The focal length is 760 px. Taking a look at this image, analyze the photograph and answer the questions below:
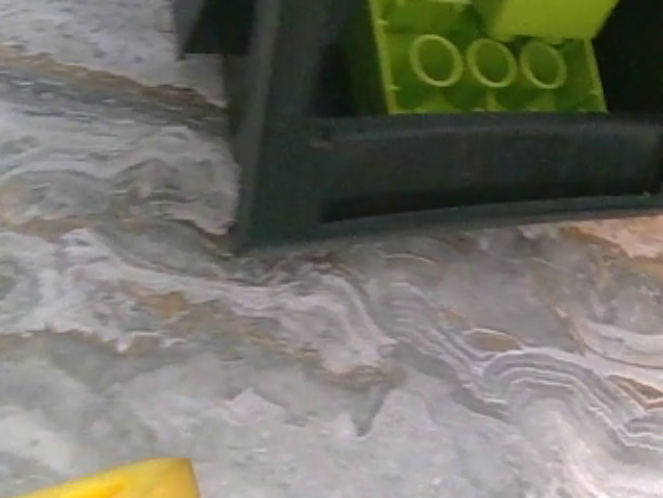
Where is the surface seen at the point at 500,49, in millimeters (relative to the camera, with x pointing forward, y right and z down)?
(181, 42, -49)

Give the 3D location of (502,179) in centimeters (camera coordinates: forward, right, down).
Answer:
(15.5, 3.6, -1.5)

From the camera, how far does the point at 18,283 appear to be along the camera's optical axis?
6.19 inches

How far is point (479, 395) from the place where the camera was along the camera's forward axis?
0.618ft

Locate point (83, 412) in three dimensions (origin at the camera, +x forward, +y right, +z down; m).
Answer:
(0.156, -0.048, 0.032)

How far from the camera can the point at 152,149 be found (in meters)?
0.172

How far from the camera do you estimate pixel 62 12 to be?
0.564ft

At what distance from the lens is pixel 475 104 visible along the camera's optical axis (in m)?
0.185

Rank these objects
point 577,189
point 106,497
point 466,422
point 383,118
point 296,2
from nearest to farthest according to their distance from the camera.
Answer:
point 106,497, point 296,2, point 383,118, point 577,189, point 466,422

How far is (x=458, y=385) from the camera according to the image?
18.7 centimetres

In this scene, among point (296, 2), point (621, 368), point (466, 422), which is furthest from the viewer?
point (621, 368)

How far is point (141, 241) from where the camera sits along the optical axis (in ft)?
0.549

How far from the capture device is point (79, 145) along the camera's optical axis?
0.548 ft

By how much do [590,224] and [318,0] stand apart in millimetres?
129

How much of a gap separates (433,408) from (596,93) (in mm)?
90

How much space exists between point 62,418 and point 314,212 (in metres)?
0.064

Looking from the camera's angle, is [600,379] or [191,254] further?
[600,379]

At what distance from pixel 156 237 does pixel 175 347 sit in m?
0.024

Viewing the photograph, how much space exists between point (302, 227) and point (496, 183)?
0.139ft

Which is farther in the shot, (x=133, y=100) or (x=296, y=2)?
(x=133, y=100)

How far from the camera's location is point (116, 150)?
0.170m

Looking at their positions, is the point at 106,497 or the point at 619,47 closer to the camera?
the point at 106,497
